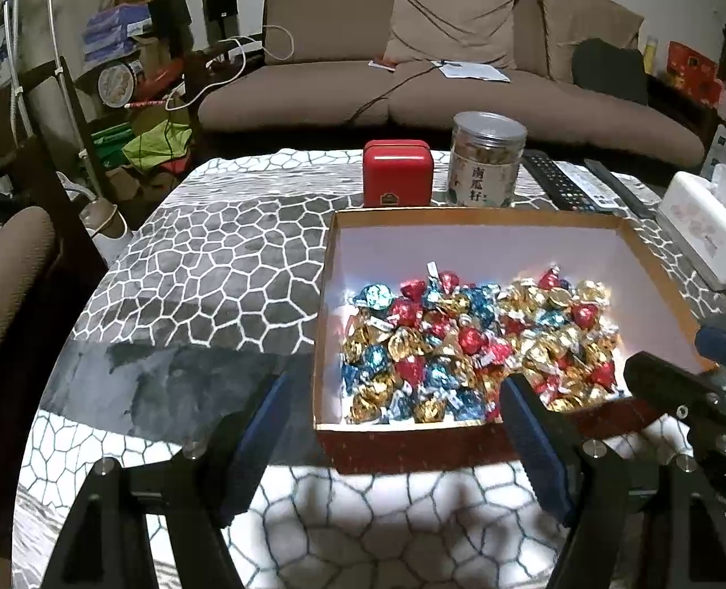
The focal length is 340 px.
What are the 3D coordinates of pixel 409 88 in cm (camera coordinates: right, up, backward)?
(11.3, 54.9, -79.9)

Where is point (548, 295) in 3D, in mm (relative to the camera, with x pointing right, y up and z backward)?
(149, -1, -250)

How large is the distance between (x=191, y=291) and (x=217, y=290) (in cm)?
3.0

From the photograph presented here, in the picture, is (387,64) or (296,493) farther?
(387,64)

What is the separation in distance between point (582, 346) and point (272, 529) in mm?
248

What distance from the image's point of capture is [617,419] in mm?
145

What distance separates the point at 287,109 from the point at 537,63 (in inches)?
39.08

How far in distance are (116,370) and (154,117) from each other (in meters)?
1.120

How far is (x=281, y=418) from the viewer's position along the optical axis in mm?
105

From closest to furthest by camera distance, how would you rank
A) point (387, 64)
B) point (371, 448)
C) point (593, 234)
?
point (371, 448) < point (593, 234) < point (387, 64)

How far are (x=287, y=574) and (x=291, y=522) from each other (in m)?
0.035

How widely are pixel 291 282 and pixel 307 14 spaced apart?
1.292 meters

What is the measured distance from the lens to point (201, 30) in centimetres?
113.7

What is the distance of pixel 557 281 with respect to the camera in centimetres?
26.0

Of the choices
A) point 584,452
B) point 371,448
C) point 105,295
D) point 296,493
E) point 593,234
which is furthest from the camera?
point 105,295

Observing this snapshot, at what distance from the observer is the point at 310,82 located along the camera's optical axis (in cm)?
88.2

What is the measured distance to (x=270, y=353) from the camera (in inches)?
10.30

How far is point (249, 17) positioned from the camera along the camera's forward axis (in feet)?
3.832

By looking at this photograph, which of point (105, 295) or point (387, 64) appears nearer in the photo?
point (105, 295)

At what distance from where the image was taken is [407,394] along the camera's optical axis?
21.3 centimetres

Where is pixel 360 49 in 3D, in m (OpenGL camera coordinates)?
(-0.032, 0.932, -1.079)

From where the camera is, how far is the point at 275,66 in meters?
1.125

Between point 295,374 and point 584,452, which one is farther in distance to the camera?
point 295,374
